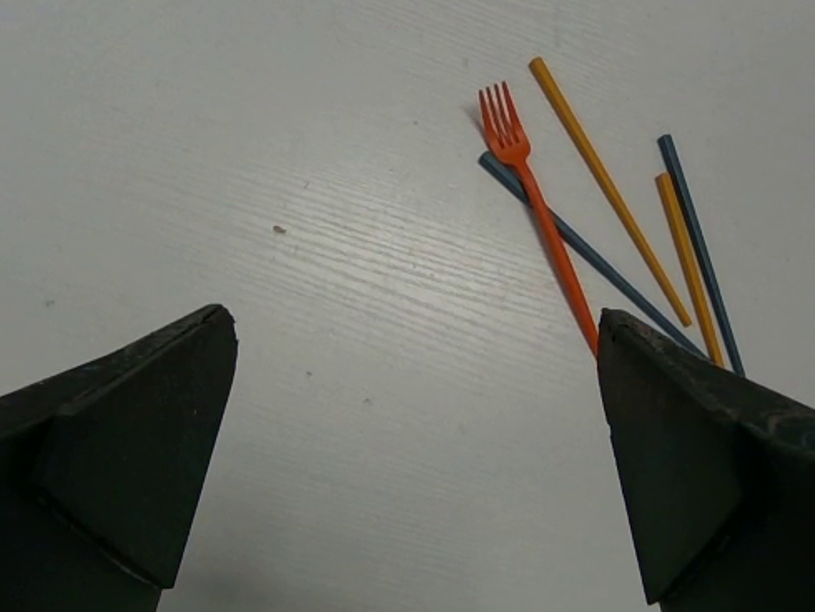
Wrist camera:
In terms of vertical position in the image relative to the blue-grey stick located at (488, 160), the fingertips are further down.
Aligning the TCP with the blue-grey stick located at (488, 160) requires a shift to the right.
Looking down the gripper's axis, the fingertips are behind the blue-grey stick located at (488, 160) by 0.204 metres.
